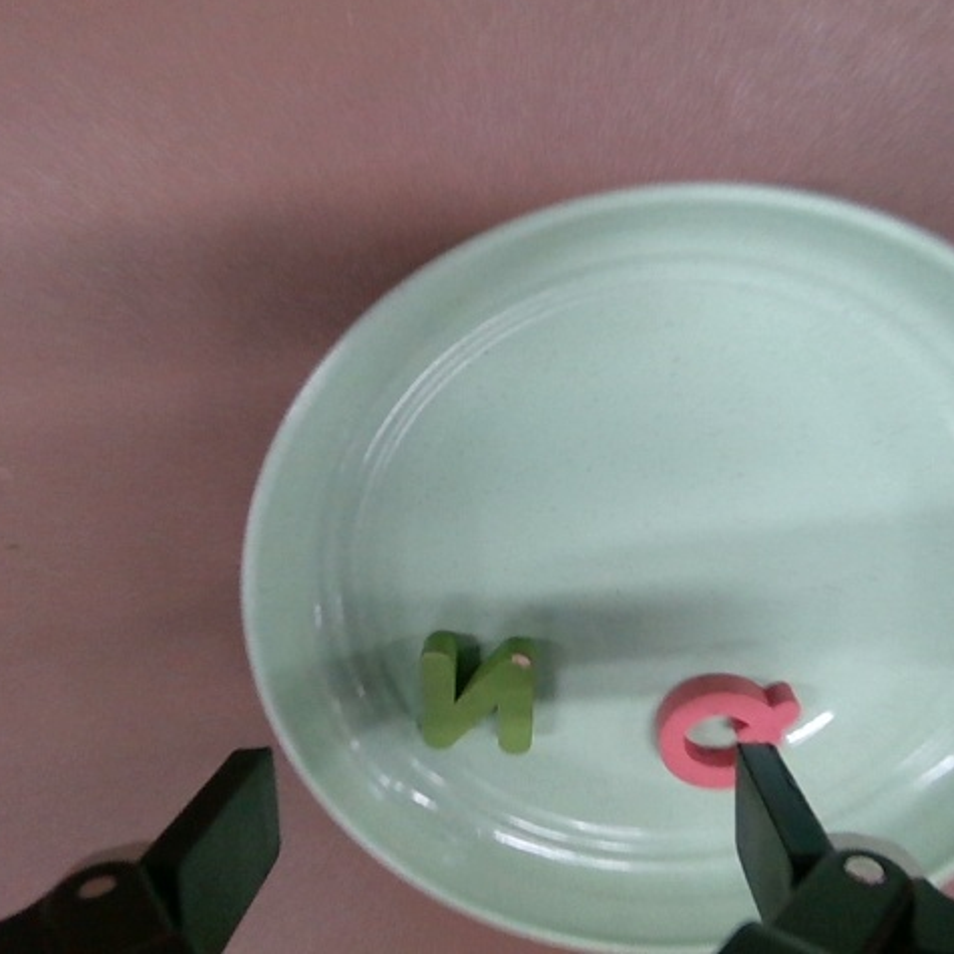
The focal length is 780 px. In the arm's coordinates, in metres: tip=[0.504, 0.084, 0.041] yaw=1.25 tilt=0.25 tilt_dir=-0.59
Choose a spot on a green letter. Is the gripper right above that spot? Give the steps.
Green letter: pixel (481, 691)
Spot straight below the gripper: (521, 669)
Gap right in the image ≈ -0.010 m
Gap up in the image ≈ -0.007 m
Image right, in the arm's axes = (cos(yaw), sin(yaw)) = (cos(1.25), sin(1.25)) = (0.315, 0.949)
Image up, in the arm's axes = (-sin(yaw), cos(yaw)) = (-0.949, 0.315)
Move = gap right × image right + gap up × image up = -0.010 × (0.315, 0.949) + (-0.007) × (-0.949, 0.315) = (0.003, -0.012) m
Goal = tip + move = (0.504, 0.084) + (0.003, -0.012) = (0.507, 0.072) m
Distance to move = √(0.003² + (-0.012)²) = 0.012 m
Lined up (within 0.02 m)? 0.012 < 0.02, so yes
